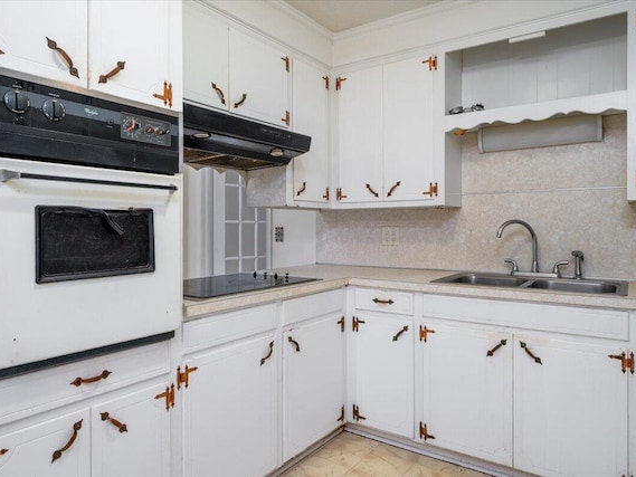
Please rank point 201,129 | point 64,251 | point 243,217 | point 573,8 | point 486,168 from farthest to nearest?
point 243,217 → point 486,168 → point 573,8 → point 201,129 → point 64,251

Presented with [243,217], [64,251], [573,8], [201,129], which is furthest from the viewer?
[243,217]

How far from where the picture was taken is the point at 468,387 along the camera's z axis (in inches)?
88.0

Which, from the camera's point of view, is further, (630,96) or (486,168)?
(486,168)

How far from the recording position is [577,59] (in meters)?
2.50

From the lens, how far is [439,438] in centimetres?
233

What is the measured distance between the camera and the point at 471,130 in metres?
2.74

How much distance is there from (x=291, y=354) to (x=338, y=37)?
2.08m

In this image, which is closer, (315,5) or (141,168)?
(141,168)

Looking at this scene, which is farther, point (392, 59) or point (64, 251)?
point (392, 59)

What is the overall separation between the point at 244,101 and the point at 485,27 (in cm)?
140

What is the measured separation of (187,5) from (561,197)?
2181 millimetres

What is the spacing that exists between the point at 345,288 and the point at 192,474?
1268 mm

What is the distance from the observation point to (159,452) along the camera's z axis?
5.17ft

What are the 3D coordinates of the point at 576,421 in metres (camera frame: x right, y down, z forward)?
(1.13, 0.80, 1.98)

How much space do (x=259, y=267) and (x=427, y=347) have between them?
1401 millimetres

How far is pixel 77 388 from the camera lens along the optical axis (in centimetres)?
135

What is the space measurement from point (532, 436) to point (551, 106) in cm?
162

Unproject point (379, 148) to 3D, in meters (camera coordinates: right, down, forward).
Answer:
(0.39, -0.57, 2.85)

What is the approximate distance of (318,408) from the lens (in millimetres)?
2402

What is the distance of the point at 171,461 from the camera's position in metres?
1.62

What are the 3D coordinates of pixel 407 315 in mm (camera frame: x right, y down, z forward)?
(476, 410, 2408)

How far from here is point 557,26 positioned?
2.32m
